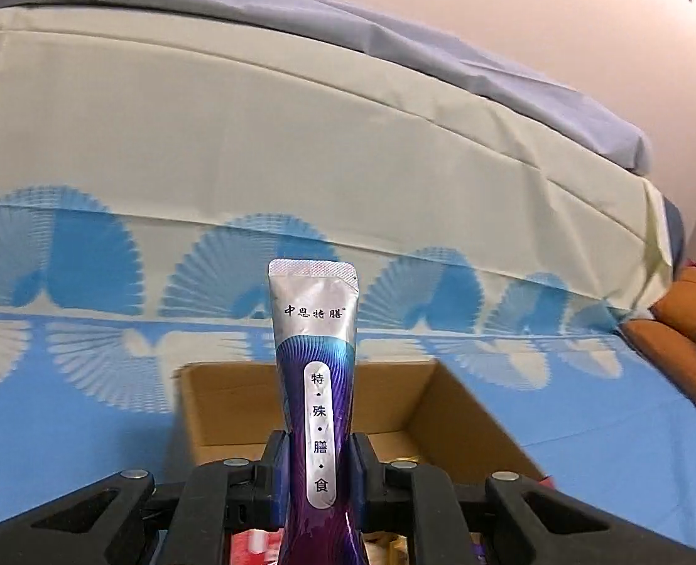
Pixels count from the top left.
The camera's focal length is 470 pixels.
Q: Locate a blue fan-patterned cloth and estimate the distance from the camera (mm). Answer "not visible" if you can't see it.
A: column 21, row 414, 392 mm
